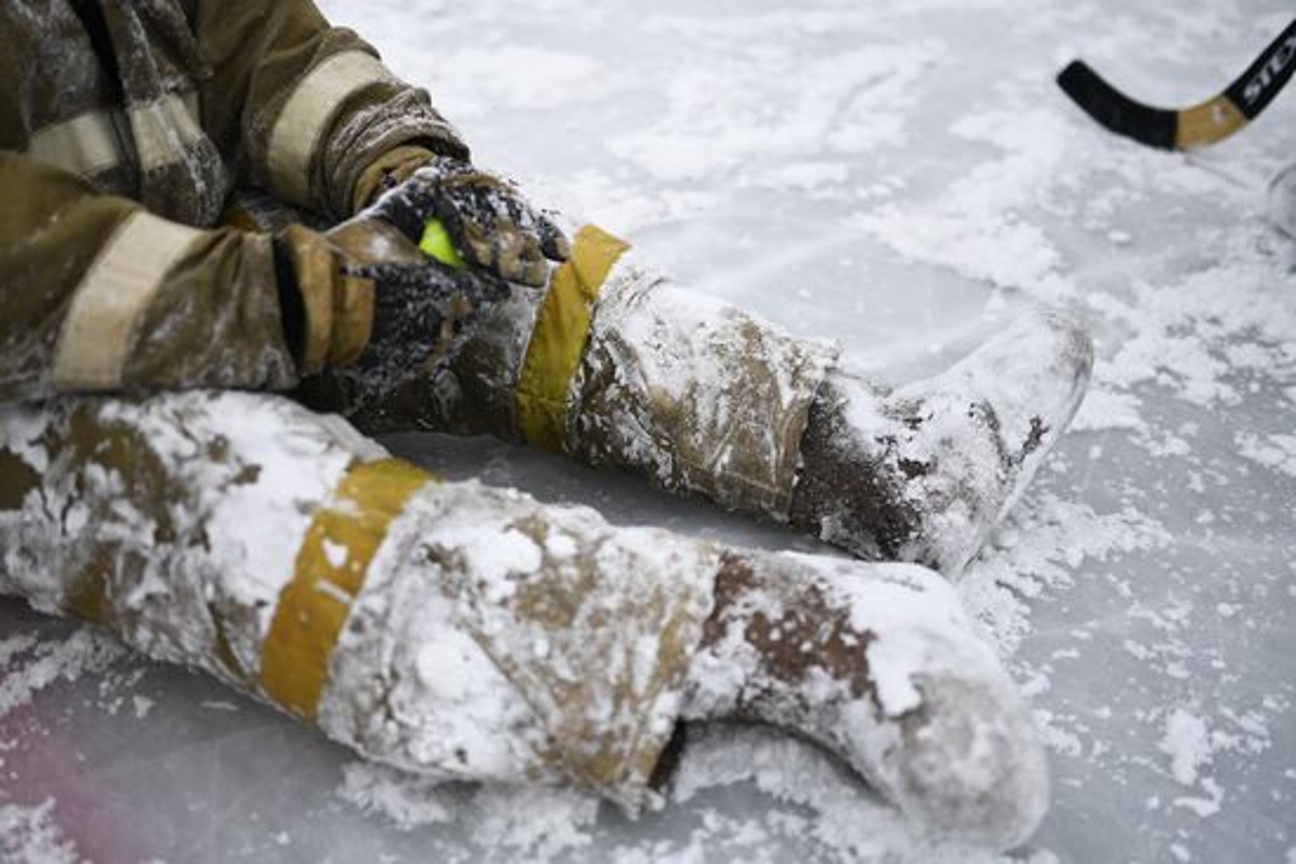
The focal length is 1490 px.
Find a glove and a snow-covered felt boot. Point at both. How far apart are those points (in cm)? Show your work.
Glove: at (373, 304), depth ≈ 112.7 cm
Snow-covered felt boot: at (877, 686), depth ≈ 102.2 cm
Offset in the image plane ≈ 45.5 cm
Depth offset = 112.7 - 102.2 = 10.5 cm
Total distance = √(offset in the image plane² + depth offset²) = √(45.5² + 10.5²) = 46.7 cm
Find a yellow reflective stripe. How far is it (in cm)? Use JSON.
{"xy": [331, 580], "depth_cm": 101.9}
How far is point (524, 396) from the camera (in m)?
1.289
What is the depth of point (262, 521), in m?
1.030
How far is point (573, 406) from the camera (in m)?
1.277
